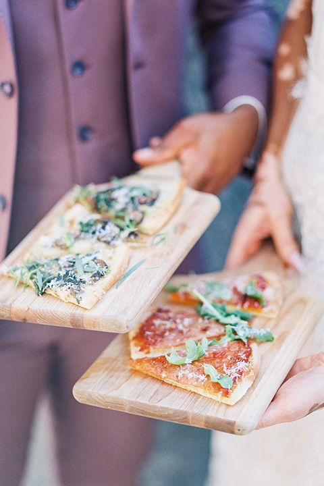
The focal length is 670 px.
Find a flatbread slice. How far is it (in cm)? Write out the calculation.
Location: (196, 374)
Edges: (131, 366), (258, 369)
Apparent span = √((258 − 131)² + (369 − 366)²) = 127 px
Actual span ≈ 13.7 cm
Depth = focal length × actual span ÷ apparent span = 670 × 13.7 ÷ 127 = 72.3 cm
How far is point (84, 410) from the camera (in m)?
1.01
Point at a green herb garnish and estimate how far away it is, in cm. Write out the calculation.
Location: (191, 352)
Edges: (169, 362), (207, 343)
Apparent span = √((207 − 169)² + (362 − 343)²) = 42 px
Actual span ≈ 4.6 cm
Depth = focal length × actual span ÷ apparent span = 670 × 4.6 ÷ 42 = 73.4 cm
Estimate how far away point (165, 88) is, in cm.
98.6
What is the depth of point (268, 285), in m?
0.86
